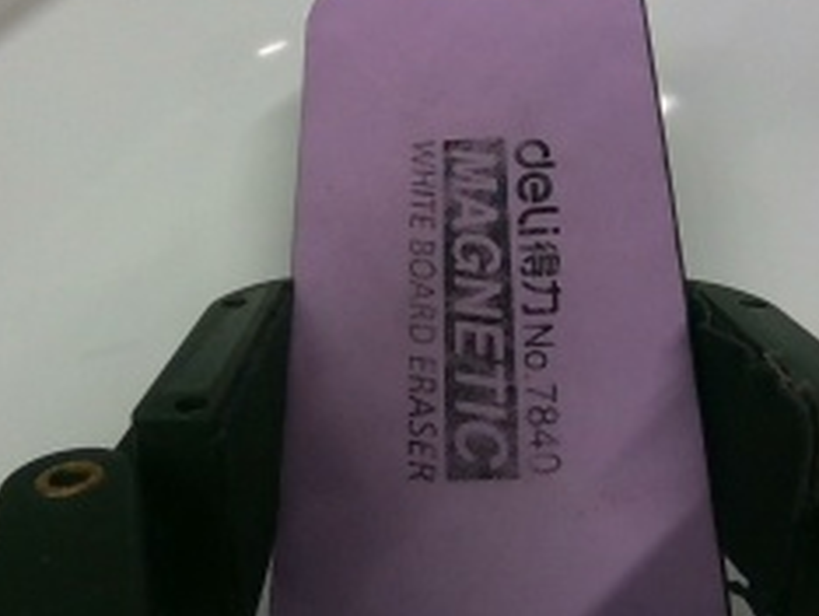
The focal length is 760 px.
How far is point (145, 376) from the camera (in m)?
0.130
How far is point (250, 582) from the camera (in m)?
0.075
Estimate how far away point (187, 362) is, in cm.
7.8
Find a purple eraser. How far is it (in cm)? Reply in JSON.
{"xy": [502, 603], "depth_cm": 7.6}
